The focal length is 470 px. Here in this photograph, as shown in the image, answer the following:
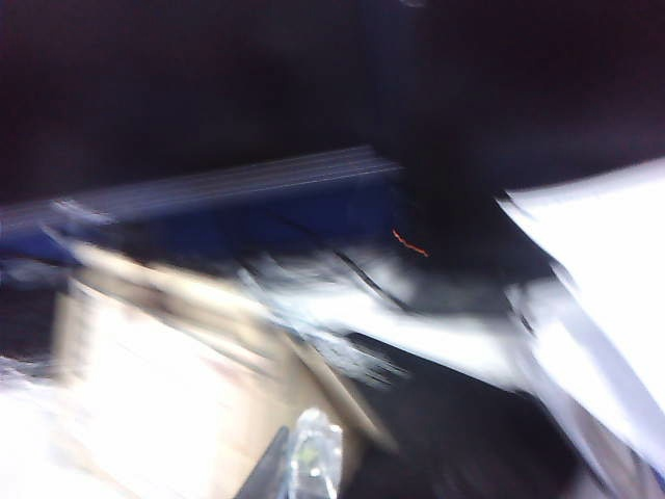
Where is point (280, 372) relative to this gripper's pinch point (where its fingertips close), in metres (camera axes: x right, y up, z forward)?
(-0.019, -0.023, 0.132)

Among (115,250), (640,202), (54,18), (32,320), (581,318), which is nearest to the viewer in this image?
(581,318)

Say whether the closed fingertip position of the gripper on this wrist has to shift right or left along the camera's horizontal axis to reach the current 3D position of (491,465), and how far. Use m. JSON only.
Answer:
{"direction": "right", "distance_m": 0.106}

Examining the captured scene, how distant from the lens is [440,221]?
475 millimetres

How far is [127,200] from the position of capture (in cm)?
47.6

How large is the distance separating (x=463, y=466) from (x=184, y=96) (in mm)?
387

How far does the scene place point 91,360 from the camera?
32.4cm

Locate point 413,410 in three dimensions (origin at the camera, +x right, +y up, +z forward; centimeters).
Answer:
(5.5, -12.1, 35.2)

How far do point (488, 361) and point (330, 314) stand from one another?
16.8cm

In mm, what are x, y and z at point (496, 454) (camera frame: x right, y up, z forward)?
(102, -133, 306)

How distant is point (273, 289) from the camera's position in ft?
1.836

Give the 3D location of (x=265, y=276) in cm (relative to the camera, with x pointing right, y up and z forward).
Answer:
(-9.1, -3.5, 58.7)

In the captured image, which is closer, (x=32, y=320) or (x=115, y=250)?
(x=32, y=320)

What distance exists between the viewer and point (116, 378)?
303mm

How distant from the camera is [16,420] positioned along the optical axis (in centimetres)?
39.8

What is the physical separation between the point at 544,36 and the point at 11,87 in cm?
45.7

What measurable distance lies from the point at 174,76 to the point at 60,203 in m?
0.171

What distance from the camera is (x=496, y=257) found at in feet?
1.560

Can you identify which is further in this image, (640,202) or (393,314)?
(393,314)

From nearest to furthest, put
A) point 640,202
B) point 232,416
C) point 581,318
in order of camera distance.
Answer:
point 232,416
point 581,318
point 640,202

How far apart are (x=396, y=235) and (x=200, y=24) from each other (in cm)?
34.9

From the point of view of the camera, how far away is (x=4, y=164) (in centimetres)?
44.9

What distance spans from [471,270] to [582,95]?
0.194 metres

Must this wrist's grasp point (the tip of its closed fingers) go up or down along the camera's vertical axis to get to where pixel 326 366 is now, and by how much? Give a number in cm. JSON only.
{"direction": "down", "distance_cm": 2.5}

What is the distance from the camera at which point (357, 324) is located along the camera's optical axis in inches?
18.54

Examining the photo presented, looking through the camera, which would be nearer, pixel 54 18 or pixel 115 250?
pixel 54 18

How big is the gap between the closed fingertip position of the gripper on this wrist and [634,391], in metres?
0.196
